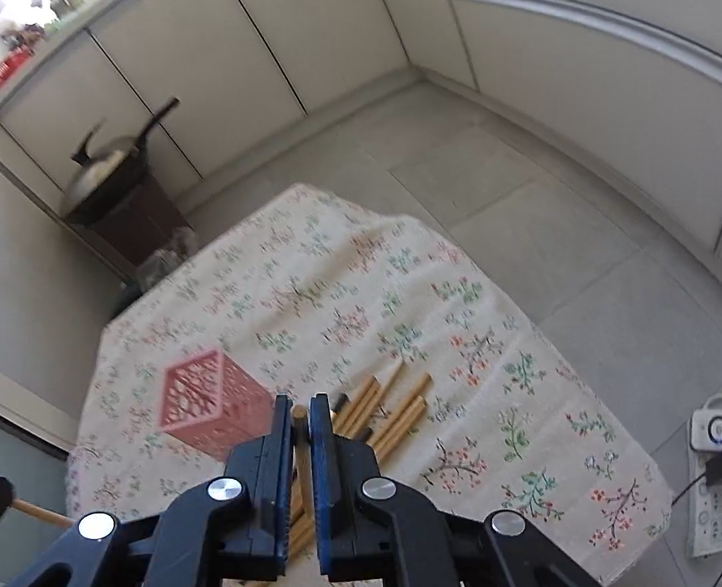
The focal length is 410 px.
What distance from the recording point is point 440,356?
0.40 m

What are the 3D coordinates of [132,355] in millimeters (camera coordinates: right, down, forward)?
(-347, 94, 556)

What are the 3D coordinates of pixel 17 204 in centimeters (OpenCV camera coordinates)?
(-91.2, -25.7, 80.4)

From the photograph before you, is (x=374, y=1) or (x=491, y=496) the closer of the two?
(x=491, y=496)

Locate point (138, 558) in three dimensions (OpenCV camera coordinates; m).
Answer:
(-0.040, 0.051, 0.058)

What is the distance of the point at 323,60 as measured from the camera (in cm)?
115.7

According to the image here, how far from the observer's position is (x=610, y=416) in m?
0.32

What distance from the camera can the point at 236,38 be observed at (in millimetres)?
1005

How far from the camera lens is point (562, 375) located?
0.34 meters

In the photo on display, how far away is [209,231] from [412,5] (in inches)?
36.68

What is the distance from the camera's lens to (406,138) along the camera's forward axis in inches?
44.87

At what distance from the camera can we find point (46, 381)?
670mm

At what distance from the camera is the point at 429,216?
0.91 meters

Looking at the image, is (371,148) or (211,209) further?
(211,209)

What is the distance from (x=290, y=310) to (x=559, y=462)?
34.8 cm

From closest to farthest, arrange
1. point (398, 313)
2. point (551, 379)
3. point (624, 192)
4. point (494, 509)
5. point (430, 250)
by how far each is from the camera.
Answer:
point (494, 509), point (551, 379), point (398, 313), point (430, 250), point (624, 192)

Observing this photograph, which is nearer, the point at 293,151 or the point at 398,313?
the point at 398,313

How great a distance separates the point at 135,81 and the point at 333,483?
4.174 ft

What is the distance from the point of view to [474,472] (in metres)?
0.32

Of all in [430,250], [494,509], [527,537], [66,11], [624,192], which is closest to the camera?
[527,537]

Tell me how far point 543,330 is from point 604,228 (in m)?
0.27

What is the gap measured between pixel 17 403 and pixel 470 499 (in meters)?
0.65

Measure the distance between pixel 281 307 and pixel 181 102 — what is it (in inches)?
36.56
